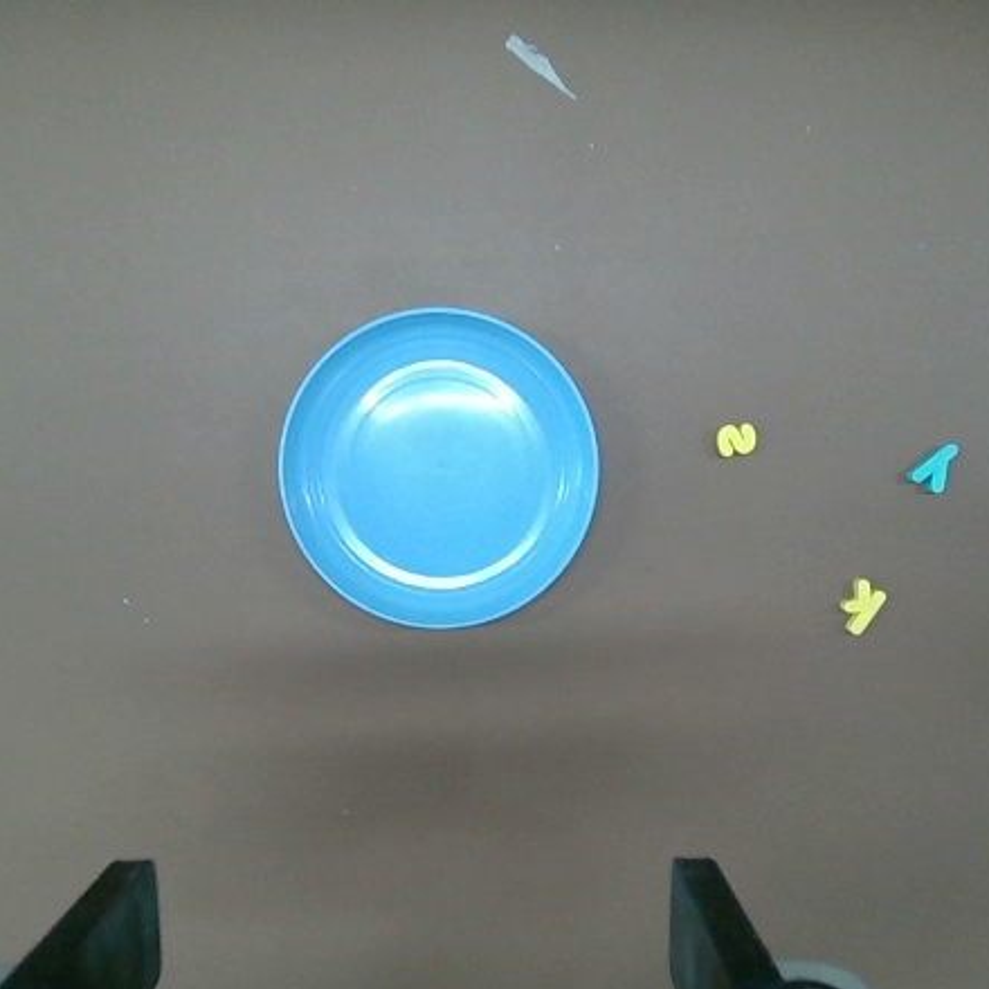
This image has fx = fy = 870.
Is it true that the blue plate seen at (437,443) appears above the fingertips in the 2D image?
Yes.

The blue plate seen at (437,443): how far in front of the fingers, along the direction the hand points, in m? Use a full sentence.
The blue plate seen at (437,443) lies ahead of the gripper tips, along the gripper axis, by 0.399 m.

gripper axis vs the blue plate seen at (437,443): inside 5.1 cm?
No

